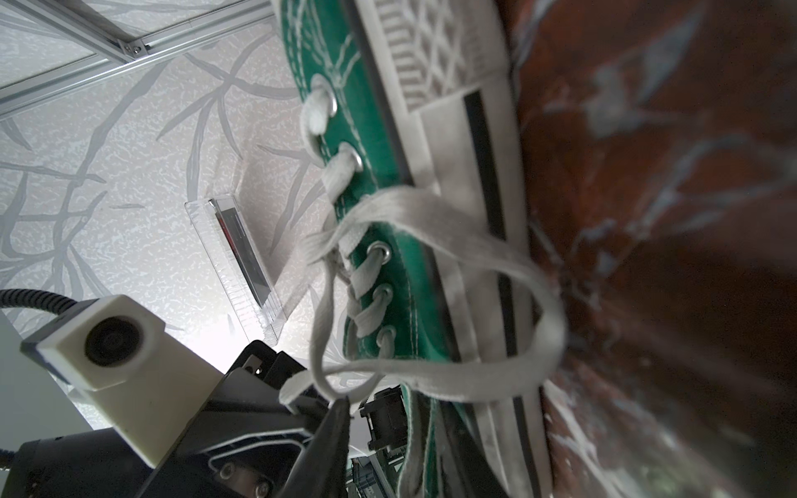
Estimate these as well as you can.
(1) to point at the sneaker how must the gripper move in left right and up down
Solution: right 0.3 cm, then up 9.3 cm
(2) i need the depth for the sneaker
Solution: 5.4 cm
